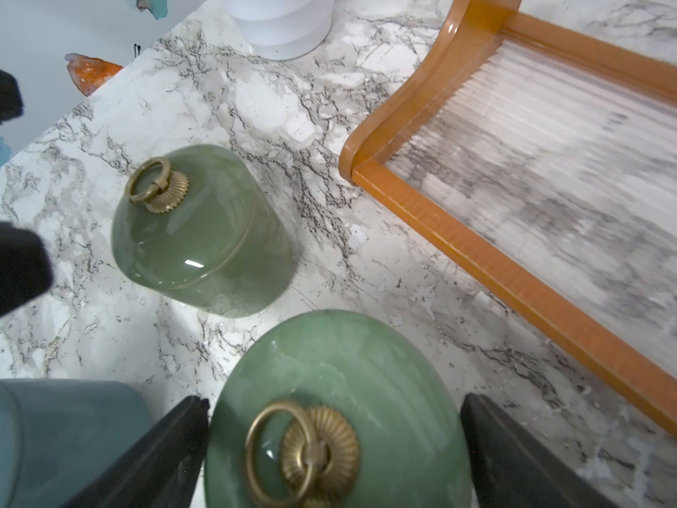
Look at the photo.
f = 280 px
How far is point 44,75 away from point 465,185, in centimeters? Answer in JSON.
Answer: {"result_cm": 48.4}
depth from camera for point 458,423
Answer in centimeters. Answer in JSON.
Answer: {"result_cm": 6.9}
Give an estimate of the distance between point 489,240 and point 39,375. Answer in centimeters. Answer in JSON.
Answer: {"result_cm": 32.1}
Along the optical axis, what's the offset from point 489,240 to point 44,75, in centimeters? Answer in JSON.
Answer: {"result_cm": 14.1}
